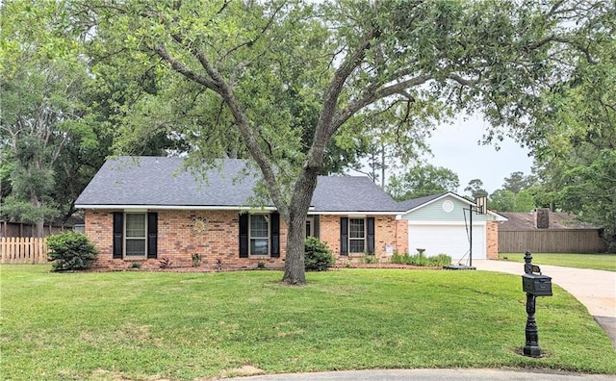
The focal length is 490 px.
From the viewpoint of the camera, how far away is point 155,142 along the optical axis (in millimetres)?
28938

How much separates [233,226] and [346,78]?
899 cm

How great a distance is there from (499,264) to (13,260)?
63.5 ft

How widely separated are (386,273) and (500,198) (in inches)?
2234

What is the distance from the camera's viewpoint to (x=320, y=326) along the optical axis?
7531mm

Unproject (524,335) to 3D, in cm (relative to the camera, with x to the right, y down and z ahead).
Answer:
(324, 217, 738)

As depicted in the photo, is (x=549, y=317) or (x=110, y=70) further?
(x=110, y=70)

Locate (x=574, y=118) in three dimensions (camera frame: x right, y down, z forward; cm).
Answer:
(505, -136, 934)

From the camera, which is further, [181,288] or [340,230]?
[340,230]

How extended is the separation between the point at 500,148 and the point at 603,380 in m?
6.86

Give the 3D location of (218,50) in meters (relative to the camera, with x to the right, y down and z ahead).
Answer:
(-2.07, -3.25, 11.42)

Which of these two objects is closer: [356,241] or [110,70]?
[110,70]

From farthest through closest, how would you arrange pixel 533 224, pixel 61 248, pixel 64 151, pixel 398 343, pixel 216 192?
1. pixel 533 224
2. pixel 64 151
3. pixel 216 192
4. pixel 61 248
5. pixel 398 343

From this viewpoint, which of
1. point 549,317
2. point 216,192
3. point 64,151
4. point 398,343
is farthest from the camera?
point 64,151

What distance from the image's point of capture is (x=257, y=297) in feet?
32.7

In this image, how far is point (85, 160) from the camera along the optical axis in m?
29.1

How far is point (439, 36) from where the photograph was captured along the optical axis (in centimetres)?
748

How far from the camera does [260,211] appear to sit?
59.0ft

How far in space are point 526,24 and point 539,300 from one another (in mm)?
5708

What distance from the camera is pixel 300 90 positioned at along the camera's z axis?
42.9 ft

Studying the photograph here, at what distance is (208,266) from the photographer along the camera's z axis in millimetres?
17266

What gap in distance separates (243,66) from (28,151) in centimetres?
1844

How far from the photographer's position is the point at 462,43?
7988mm
